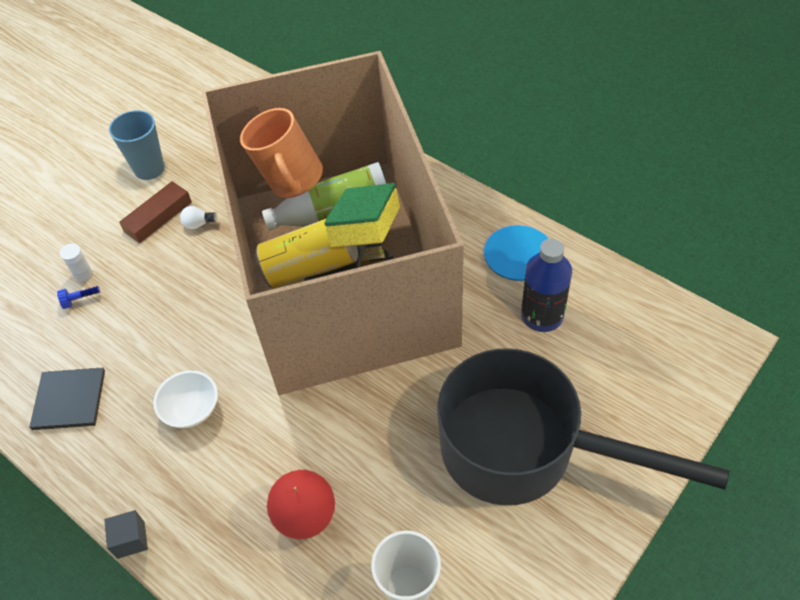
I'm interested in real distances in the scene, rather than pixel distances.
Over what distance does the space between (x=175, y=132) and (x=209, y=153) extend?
86 millimetres

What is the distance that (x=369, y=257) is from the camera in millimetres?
1195

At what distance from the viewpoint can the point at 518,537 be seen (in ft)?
3.290

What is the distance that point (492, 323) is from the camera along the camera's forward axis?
3.887ft

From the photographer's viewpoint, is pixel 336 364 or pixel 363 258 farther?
pixel 363 258

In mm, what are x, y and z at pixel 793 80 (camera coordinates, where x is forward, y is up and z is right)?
(2533, 662, 1186)

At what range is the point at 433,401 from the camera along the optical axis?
3.663 ft

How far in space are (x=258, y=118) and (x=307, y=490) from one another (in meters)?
0.522

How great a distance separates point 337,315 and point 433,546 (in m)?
0.295

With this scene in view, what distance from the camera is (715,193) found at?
2.284m

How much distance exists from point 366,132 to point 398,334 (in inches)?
14.90

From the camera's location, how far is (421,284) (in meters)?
1.025

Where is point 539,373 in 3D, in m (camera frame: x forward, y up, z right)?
(1.062, -0.093, 0.176)

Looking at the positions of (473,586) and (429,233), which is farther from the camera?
(429,233)

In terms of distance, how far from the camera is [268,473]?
1.068 meters

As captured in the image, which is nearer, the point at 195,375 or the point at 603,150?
the point at 195,375

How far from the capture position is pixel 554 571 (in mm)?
977
